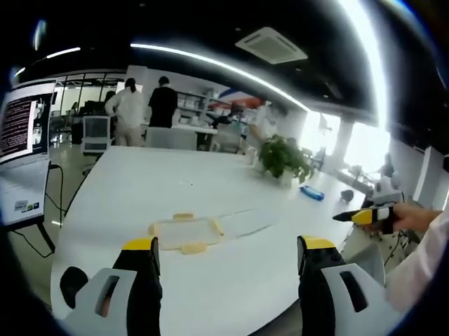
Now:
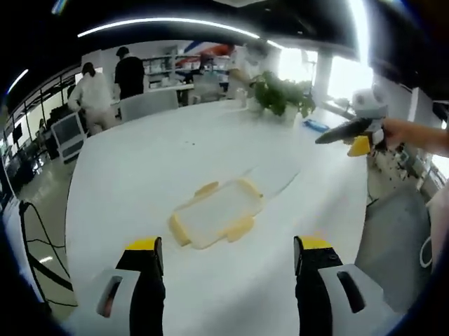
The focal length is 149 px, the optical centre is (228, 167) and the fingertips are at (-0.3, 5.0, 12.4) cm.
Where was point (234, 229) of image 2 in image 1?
[188, 247]
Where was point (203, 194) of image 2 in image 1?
[179, 218]
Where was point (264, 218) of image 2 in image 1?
[216, 249]
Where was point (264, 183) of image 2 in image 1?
[232, 226]
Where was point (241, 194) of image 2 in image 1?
[207, 228]
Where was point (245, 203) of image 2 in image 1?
[207, 235]
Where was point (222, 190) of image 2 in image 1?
[195, 221]
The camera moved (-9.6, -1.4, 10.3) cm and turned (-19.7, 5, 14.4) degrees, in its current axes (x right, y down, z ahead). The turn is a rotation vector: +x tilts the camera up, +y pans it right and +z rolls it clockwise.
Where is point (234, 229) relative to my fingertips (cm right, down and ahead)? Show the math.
Match in image 1: (188, 247)
Lens distortion: noticeable, but triangulation still works here
With the camera's turn undone = (188, 247) rotated by (19.7, -5, -14.4) degrees = (193, 199)
Shift in x = 193 - 234 = -41 px
Pixels from centre = 193 - 228 = -35 px
Depth = (focal length × move right - pixels from centre × move ahead) / shift = (149 × (-9.6) - (-35) × 10.3) / (-41) = (-1430.4 - (-360.5)) / (-41) = -1069.9 / (-41) = 26.1 cm
Right of the camera ≈ 1.1 cm
Down from the camera ≈ 11.6 cm
Offset = (right, down, depth) - fingertips = (1.1, 11.6, 26.1) - (-0.3, 5.0, 12.4) = (1.4, 6.6, 13.7) cm
Between the fingers? no
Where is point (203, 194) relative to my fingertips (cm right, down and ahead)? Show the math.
Match in image 1: (179, 218)
Lens distortion: too large to triangulate
Depth by eye ≈ 31.7 cm
Right of the camera ≈ -5.6 cm
Down from the camera ≈ 5.7 cm
Offset = (right, down, depth) - fingertips = (-5.6, 5.7, 31.7) - (-0.3, 5.0, 12.4) = (-5.3, 0.7, 19.3) cm
Between the fingers? no
